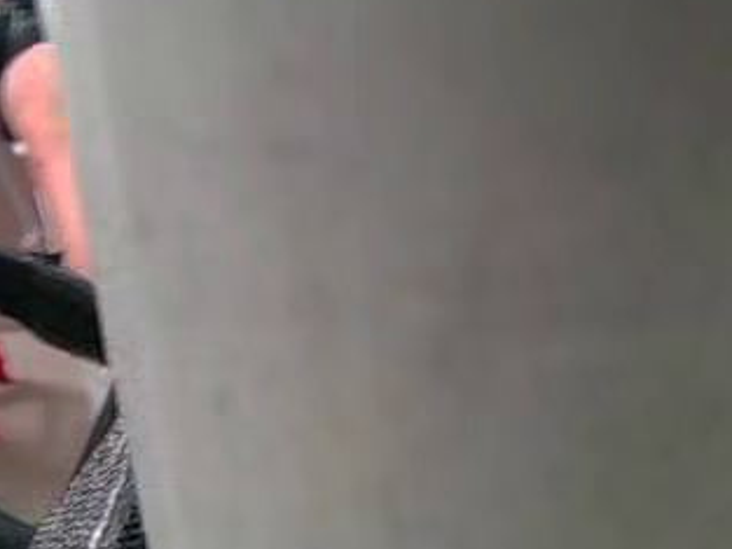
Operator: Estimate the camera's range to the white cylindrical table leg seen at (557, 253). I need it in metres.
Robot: The depth is 0.046m.
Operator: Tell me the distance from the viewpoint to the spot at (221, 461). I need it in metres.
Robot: It's roughly 0.058m from the lens.
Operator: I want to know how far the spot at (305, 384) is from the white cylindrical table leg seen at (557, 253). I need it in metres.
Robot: About 0.016m apart.
